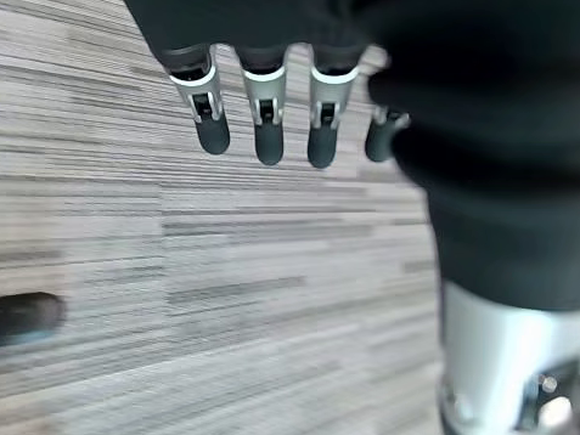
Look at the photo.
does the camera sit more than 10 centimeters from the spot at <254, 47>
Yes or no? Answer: No
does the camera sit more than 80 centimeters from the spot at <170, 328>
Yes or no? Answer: No
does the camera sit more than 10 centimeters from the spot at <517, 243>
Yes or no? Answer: No
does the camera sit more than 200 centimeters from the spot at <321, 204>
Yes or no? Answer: No
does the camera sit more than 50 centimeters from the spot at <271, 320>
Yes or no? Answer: Yes
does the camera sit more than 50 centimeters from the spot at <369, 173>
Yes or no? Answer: Yes
